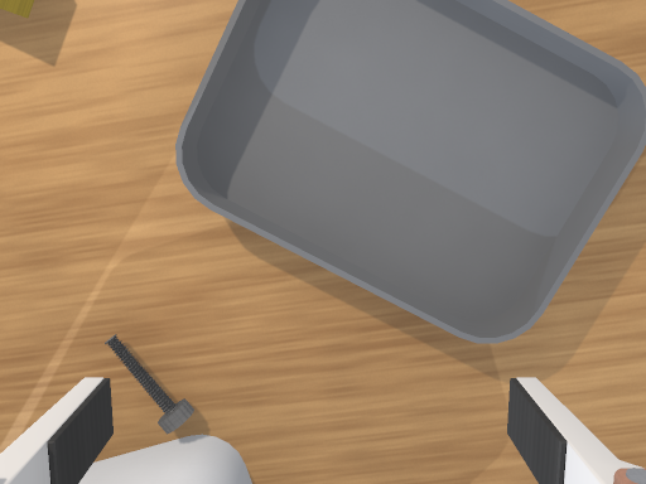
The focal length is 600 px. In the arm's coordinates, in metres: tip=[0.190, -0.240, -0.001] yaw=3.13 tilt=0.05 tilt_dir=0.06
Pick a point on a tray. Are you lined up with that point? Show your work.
Tray: at (416, 148)
Spot straight below the gripper: (325, 306)
Gap right in the picture ≈ 0.034 m
Gap up in the picture ≈ 0.063 m
Picture right, in the arm's axes = (cos(yaw), sin(yaw)) = (cos(3.13), sin(3.13)) = (-1.000, 0.012)
Picture up, in the arm's axes = (-sin(yaw), cos(yaw)) = (-0.012, -1.000)
Move = gap right × picture right + gap up × picture up = 0.034 × (-1.000, 0.012) + 0.063 × (-0.012, -1.000) = (-0.035, -0.063) m
Target = tip + move = (0.190, -0.240) + (-0.035, -0.063) = (0.155, -0.303) m
Distance to move = √((-0.035)² + (-0.063)²) = 0.072 m
Lined up (within 0.02 m)? 0.072 ≥ 0.02, so no
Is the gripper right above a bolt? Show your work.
Bolt: at (154, 390)
Spot straight below the gripper: (325, 306)
Gap right in the picture ≈ -0.070 m
Gap up in the picture ≈ -0.034 m
Picture right, in the arm's axes = (cos(yaw), sin(yaw)) = (cos(3.13), sin(3.13)) = (-1.000, 0.012)
Picture up, in the arm's axes = (-sin(yaw), cos(yaw)) = (-0.012, -1.000)
Move = gap right × picture right + gap up × picture up = -0.070 × (-1.000, 0.012) + (-0.034) × (-0.012, -1.000) = (0.070, 0.033) m
Target = tip + move = (0.190, -0.240) + (0.070, 0.033) = (0.260, -0.207) m
Distance to move = √(0.070² + 0.033²) = 0.077 m
Lined up (within 0.02 m)? 0.077 ≥ 0.02, so no
